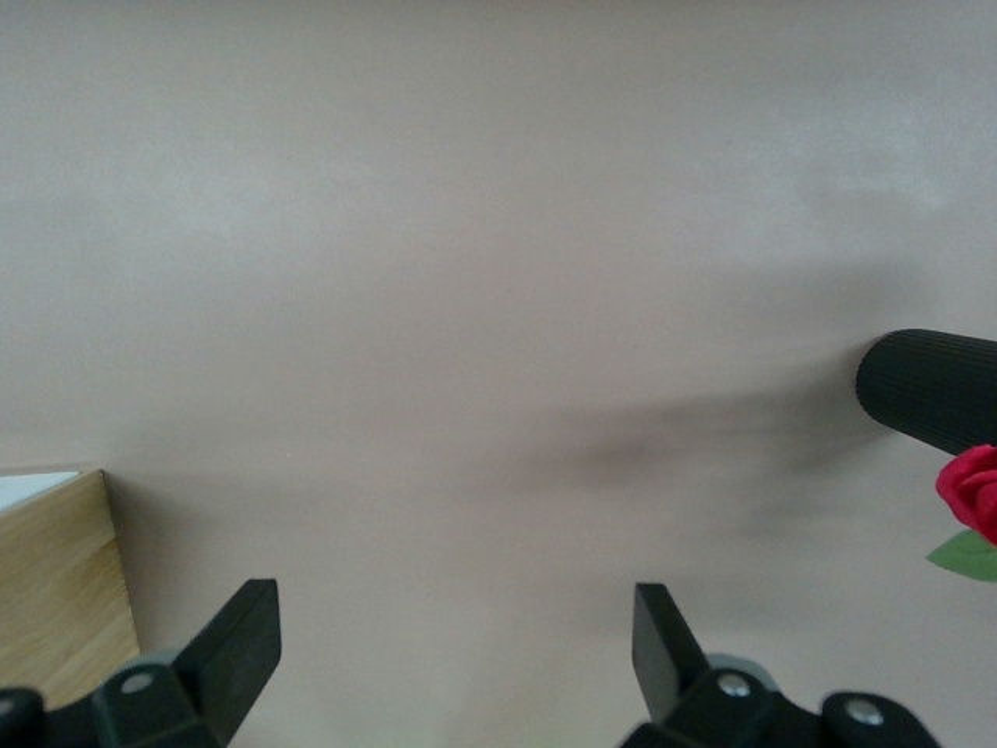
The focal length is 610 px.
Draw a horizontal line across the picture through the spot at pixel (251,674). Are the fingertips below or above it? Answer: The fingertips appear above the spot at pixel (251,674) in the picture.
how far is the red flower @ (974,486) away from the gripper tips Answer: It measures 20 cm.
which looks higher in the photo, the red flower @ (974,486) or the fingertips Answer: The red flower @ (974,486) is higher in the photo.
